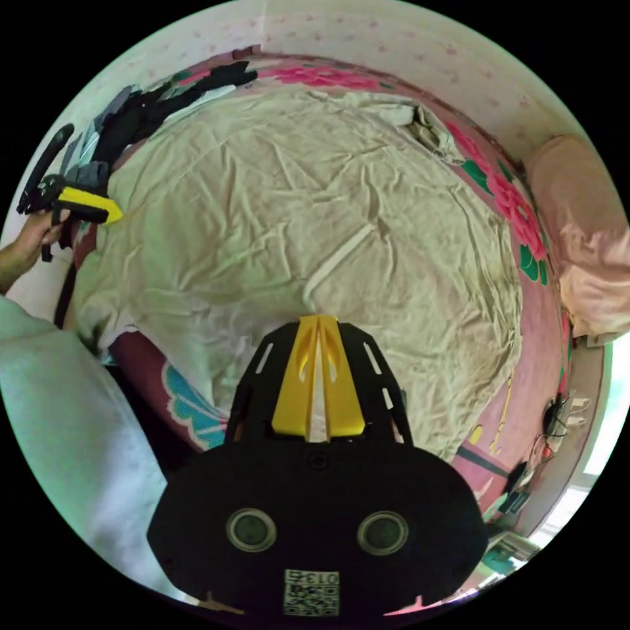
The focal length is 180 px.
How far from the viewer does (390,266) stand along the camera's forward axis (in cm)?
19.9

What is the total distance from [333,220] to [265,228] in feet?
0.256

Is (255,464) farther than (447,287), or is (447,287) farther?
(447,287)

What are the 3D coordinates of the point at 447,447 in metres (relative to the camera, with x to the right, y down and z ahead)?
(0.185, 0.176, 0.183)

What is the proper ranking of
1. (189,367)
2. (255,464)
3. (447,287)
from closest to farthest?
(255,464), (189,367), (447,287)

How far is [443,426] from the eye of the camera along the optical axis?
187 millimetres

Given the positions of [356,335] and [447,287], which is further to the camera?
[447,287]

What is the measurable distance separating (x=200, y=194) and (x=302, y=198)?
5.46 inches

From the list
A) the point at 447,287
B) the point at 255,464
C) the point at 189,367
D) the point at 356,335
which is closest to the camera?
the point at 255,464

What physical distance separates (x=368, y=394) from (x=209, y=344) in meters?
0.160

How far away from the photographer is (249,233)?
0.182 m

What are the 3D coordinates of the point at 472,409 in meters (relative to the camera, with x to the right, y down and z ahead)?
(0.229, 0.128, 0.192)

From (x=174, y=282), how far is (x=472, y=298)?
37.4cm

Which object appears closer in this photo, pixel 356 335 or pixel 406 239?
pixel 356 335

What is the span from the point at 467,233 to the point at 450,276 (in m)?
0.123

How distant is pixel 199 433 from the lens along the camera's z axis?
0.558ft

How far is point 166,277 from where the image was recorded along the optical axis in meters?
0.165

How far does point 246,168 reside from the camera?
0.631ft

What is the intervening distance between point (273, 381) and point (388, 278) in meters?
0.175

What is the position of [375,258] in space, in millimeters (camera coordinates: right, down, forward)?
(67, -73, 198)

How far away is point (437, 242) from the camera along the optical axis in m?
0.215

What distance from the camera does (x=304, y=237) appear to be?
0.190 meters

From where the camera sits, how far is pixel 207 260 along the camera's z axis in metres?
0.173
